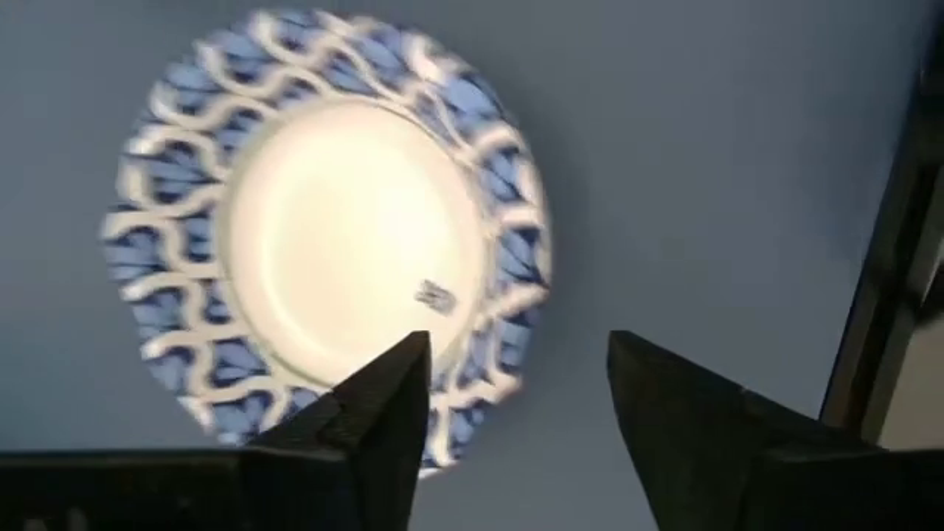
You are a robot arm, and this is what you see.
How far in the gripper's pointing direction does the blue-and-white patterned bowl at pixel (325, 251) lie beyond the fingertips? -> 85mm in the pointing direction.
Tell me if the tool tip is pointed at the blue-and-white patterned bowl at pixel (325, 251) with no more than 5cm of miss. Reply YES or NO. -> NO
